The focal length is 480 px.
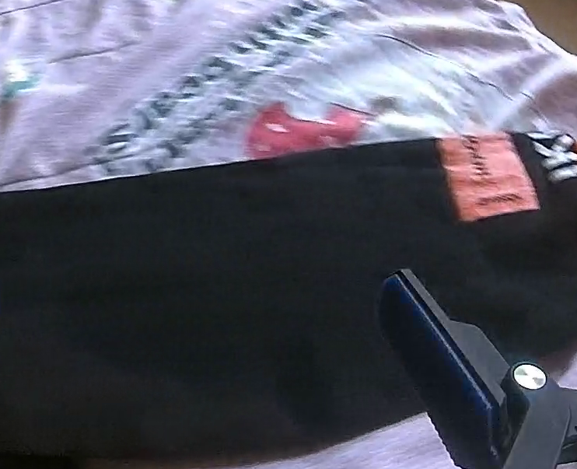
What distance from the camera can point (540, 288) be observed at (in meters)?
0.180

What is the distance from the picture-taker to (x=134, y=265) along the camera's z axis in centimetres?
19.5

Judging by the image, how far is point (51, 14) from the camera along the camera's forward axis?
334 mm

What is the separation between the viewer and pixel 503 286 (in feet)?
0.598

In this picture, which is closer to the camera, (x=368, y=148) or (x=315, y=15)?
(x=368, y=148)

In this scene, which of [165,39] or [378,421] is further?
[165,39]

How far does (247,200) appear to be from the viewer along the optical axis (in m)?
0.208

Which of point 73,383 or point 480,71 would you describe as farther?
point 480,71

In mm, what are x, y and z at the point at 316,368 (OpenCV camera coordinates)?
(11, 49, 169)

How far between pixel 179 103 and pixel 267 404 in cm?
16.6

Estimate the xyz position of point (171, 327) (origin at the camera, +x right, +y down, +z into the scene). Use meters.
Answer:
(-0.044, 0.037, 0.179)

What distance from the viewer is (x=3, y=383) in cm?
16.1

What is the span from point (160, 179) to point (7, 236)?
0.083 meters

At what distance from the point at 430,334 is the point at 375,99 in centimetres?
17.0

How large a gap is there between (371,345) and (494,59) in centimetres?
18.0

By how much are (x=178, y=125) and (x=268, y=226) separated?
0.082 metres

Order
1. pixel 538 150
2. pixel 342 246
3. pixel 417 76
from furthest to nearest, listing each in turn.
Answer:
pixel 417 76
pixel 538 150
pixel 342 246

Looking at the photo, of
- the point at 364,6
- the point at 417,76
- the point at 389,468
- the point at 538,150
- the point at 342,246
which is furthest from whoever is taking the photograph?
the point at 364,6

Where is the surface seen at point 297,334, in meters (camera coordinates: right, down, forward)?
(0.004, 0.037, 0.176)

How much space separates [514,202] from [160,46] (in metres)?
0.224

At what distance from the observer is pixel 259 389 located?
0.541ft

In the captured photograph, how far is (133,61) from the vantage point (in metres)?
0.271

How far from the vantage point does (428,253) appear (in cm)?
19.0
